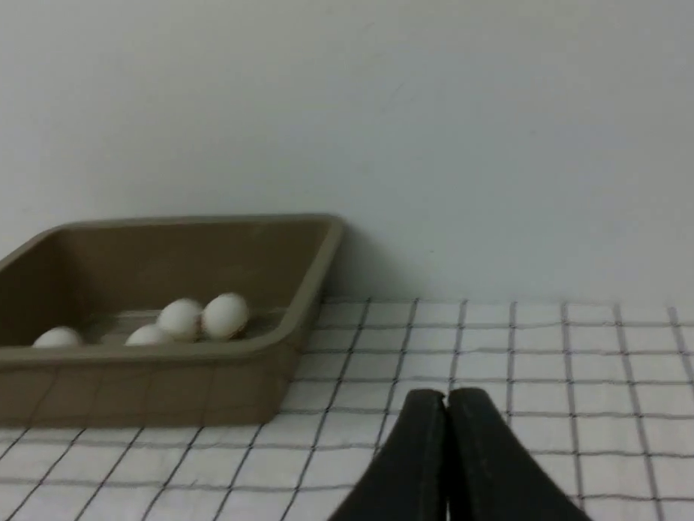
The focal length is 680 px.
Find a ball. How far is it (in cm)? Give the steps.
Location: (225, 317)
Edge pixels: (204, 331), (245, 301)
Size in the image = √((245 − 204)² + (331 − 301)²) = 51 px
Real size ≈ 4.5 cm
Distance = focal length × real size ÷ size in the image = 680 × 4.5 ÷ 51 = 60.0 cm
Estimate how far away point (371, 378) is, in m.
0.576
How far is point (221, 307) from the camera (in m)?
0.621
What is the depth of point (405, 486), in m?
0.083
